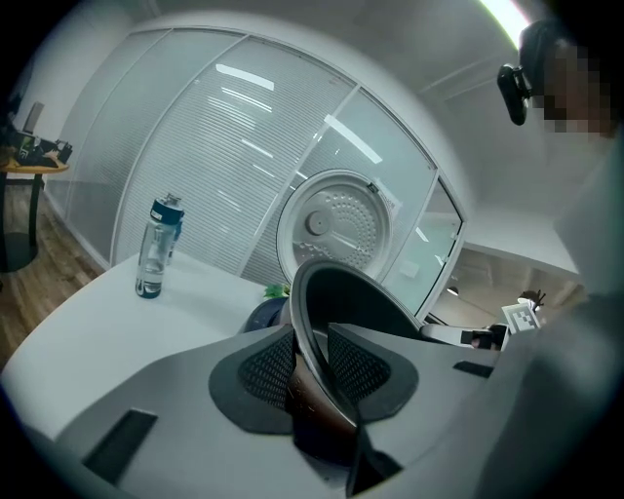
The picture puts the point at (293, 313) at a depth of 0.109 m.
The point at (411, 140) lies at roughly 1.021 m from the camera.
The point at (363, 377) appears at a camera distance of 0.067 m.
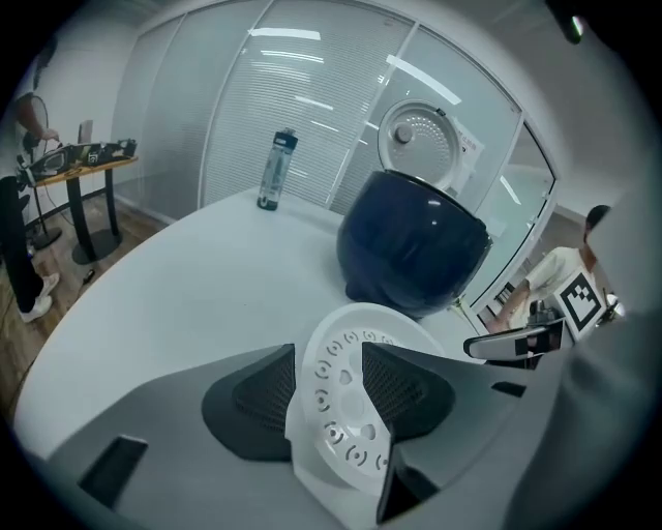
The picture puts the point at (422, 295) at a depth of 0.212 m.
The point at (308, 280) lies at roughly 0.280 m from the camera.
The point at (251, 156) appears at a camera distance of 0.920 m.
